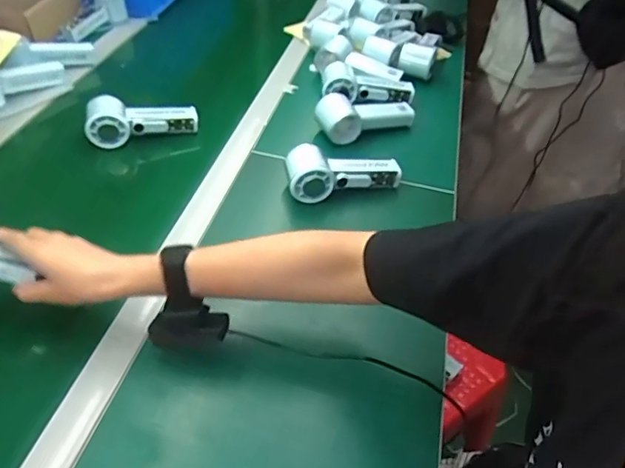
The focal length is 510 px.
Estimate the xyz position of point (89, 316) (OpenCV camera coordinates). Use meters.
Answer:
(-0.248, 0.092, 0.567)

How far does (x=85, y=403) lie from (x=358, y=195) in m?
0.410

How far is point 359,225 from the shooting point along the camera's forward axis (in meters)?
0.712

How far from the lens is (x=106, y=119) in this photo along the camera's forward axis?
28.39 inches

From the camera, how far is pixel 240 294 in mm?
465

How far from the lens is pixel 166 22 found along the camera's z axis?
4.086 ft

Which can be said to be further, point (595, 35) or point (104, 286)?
point (595, 35)

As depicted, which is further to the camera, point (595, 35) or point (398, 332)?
point (595, 35)

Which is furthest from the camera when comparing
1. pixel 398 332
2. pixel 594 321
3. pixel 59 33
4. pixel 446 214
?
pixel 59 33

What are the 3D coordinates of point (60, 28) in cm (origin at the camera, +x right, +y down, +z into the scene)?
(-48.0, -39.2, 97.1)

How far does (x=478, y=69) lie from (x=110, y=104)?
743 millimetres

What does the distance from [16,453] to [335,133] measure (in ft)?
1.872

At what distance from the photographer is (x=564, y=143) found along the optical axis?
3.883 ft

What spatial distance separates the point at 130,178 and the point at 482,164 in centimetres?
86.5

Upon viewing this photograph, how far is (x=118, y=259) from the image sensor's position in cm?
47.5

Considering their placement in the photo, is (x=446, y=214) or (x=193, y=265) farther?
(x=446, y=214)

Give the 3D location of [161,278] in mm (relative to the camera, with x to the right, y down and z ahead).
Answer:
(-136, 40, 456)

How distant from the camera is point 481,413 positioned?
0.800 m

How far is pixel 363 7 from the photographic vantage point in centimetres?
109.1

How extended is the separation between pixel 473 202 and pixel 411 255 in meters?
1.059

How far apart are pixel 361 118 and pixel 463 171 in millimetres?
616

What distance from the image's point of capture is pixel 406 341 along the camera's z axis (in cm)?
53.1

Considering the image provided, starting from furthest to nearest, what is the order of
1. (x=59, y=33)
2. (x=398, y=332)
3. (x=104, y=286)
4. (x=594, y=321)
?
1. (x=59, y=33)
2. (x=398, y=332)
3. (x=104, y=286)
4. (x=594, y=321)
